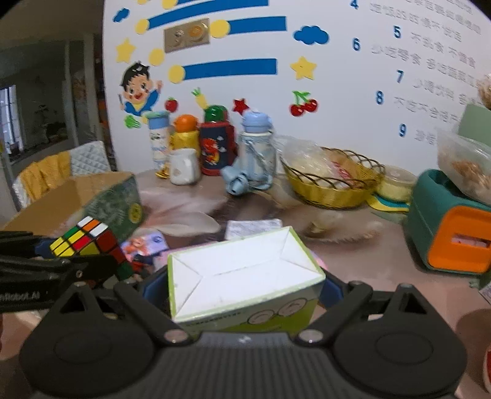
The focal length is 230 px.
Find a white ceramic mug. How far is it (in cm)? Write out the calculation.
Location: (184, 171)
Edges: (169, 167), (199, 165)
Size in the image = sqrt((199 - 169)^2 + (167 - 165)^2) = 30 px
Physical size: about 8.1 cm
Depth = focal length * physical size / size in the image = 230 * 8.1 / 30 = 62.1 cm
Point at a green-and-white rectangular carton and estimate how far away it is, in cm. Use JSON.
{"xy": [263, 281], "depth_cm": 10.6}
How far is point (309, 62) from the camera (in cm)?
49.9
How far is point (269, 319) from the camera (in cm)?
10.6
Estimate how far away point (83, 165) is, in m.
0.672
